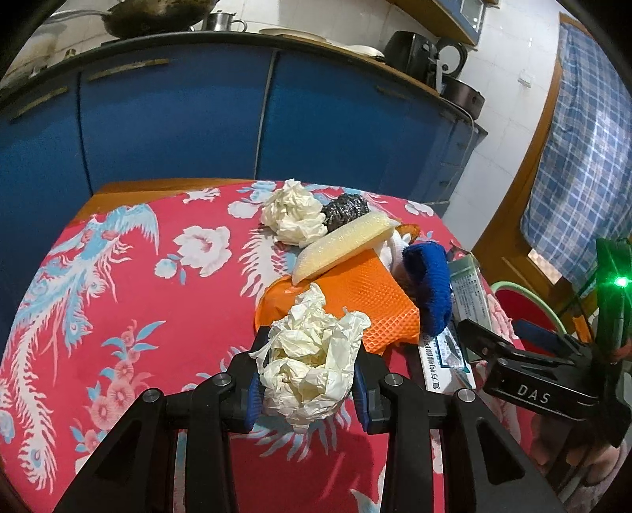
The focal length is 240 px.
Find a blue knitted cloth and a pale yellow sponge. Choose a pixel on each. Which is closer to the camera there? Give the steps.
Blue knitted cloth: at (424, 261), depth ≈ 15.4 cm
Pale yellow sponge: at (371, 229), depth ≈ 17.4 cm
Depths: 15.4 < 17.4
Answer: blue knitted cloth
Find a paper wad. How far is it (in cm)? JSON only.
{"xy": [312, 348], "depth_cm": 9.2}
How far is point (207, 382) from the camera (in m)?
0.07
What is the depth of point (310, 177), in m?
0.64
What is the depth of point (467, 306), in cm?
16.3
